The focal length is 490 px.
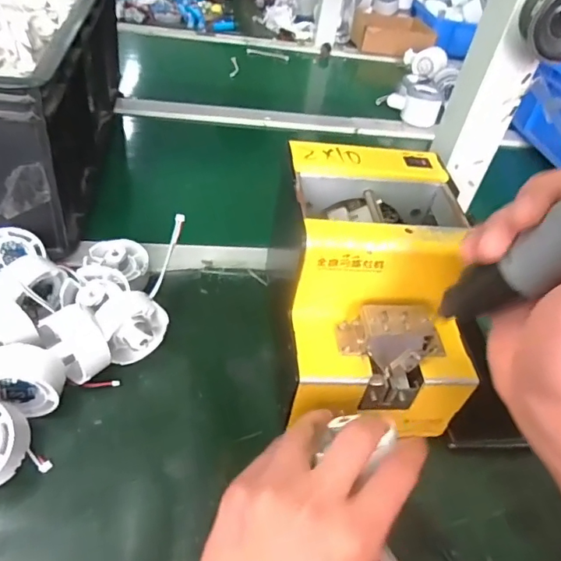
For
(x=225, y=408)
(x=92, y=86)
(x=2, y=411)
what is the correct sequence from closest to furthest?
(x=2, y=411)
(x=225, y=408)
(x=92, y=86)

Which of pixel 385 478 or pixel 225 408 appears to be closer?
pixel 385 478

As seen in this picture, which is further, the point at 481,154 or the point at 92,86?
the point at 92,86

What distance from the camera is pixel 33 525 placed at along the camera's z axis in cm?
29.7

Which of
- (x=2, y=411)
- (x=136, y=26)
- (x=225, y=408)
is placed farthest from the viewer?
(x=136, y=26)

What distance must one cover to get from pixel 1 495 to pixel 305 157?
0.998ft

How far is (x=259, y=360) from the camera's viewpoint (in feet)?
1.306

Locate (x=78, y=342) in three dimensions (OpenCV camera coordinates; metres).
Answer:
(-0.144, 0.044, 0.348)

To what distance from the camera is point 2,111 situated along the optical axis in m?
0.363

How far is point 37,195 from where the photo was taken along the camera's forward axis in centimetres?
41.7

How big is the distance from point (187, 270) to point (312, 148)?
0.169 meters

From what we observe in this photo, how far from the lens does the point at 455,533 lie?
12.83 inches

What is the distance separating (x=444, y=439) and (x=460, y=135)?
0.249m

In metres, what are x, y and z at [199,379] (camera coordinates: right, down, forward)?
(-0.063, 0.077, 0.379)

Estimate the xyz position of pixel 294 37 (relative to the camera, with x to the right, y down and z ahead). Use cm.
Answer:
(2.9, -51.8, 103.7)

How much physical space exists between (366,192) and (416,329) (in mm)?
116

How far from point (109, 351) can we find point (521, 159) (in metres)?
0.721

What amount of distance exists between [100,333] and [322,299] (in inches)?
6.49

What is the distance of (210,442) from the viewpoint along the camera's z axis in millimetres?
340

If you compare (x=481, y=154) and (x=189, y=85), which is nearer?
(x=481, y=154)

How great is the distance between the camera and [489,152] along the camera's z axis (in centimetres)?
42.0

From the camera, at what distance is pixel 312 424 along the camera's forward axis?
0.273 m

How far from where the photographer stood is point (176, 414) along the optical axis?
35.8cm
